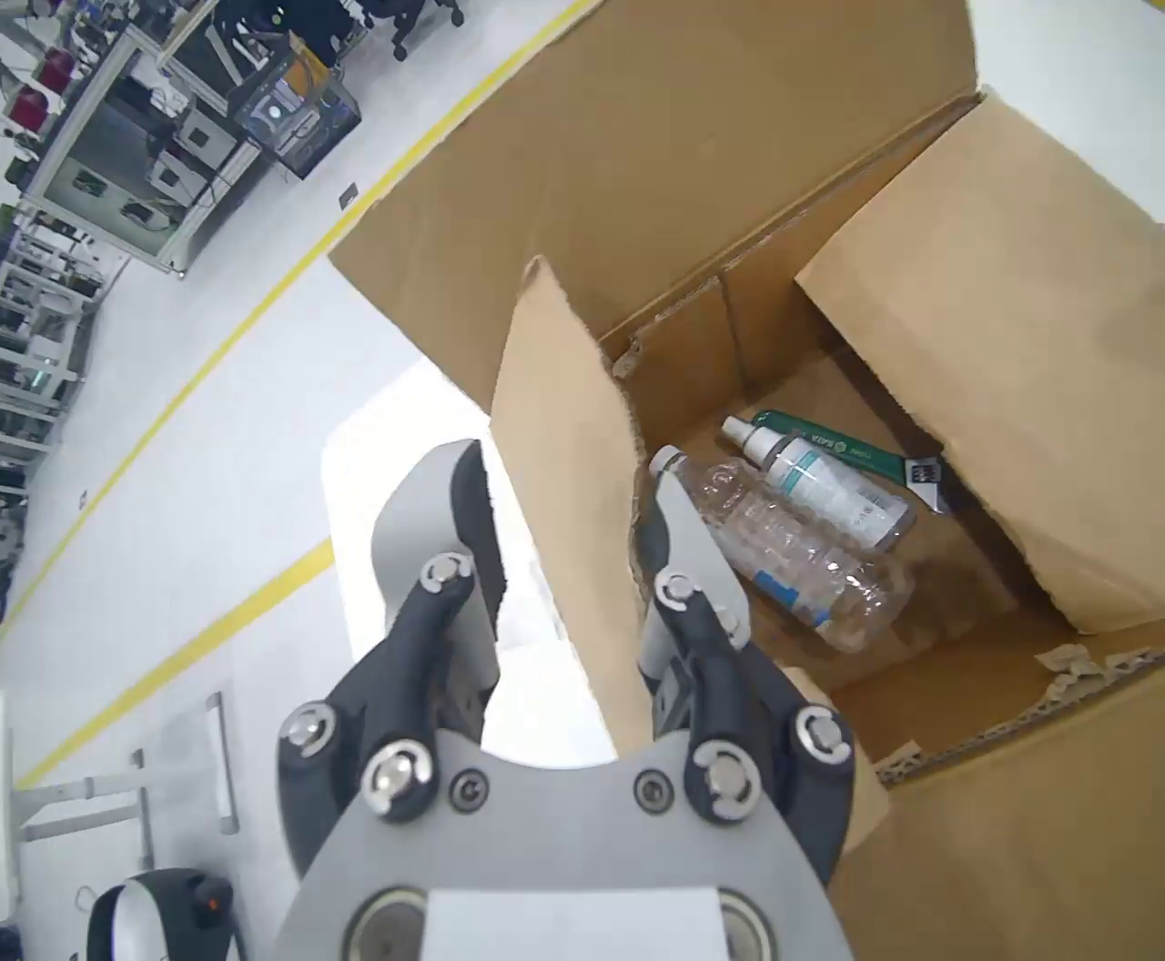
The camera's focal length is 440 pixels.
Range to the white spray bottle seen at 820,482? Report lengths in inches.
10.5 inches from the camera.

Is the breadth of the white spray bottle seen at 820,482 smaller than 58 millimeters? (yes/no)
Yes

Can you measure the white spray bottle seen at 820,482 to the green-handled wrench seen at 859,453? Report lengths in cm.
It comes to 5.8 centimeters.

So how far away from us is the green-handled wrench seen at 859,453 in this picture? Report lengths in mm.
I'd estimate 297 millimeters.

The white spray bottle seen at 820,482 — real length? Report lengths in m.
That's around 0.134 meters.

